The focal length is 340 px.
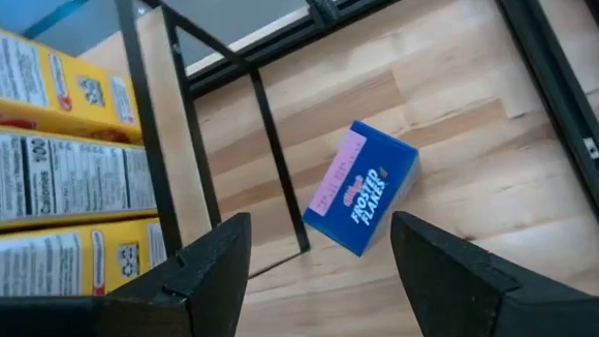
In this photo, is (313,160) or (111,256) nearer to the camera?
(111,256)

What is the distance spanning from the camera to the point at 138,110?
0.189 metres

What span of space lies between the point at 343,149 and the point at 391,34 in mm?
180

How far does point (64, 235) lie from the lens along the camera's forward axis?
0.148 meters

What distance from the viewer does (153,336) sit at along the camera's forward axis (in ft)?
0.154

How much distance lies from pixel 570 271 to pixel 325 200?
0.212m

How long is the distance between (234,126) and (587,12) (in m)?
0.334

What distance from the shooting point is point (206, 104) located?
0.396 meters

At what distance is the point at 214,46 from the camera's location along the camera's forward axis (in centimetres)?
30.3

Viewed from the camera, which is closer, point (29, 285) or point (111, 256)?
point (29, 285)

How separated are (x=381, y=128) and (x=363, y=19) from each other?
0.376ft

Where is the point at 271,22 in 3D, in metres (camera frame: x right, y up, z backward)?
(-0.032, 0.164, -0.373)

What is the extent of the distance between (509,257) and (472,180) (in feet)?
0.228

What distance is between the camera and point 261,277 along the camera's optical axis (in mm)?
352

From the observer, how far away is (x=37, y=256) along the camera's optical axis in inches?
5.31

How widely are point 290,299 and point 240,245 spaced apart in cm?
27.5

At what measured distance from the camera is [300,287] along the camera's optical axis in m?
0.337

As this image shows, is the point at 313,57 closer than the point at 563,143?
No

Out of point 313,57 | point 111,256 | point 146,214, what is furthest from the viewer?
point 313,57

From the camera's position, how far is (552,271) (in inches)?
10.50

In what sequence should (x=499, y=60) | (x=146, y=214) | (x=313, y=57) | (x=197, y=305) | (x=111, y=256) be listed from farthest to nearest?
(x=313, y=57) → (x=499, y=60) → (x=146, y=214) → (x=111, y=256) → (x=197, y=305)

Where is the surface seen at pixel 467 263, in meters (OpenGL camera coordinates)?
(0.035, -0.020, -0.070)

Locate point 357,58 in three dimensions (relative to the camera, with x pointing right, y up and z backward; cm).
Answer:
(5.9, 11.1, -33.7)
